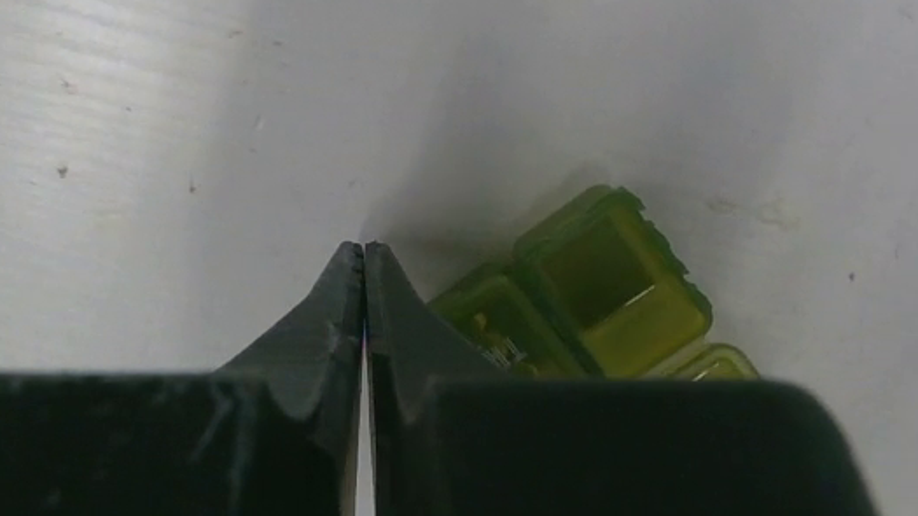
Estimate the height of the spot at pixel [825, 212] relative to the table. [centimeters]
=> 0.0 cm
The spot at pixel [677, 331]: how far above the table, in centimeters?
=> 1.8 cm
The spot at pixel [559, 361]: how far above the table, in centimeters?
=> 2.1 cm
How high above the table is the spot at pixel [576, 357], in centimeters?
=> 2.0 cm
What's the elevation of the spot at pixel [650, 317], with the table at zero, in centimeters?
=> 1.7 cm
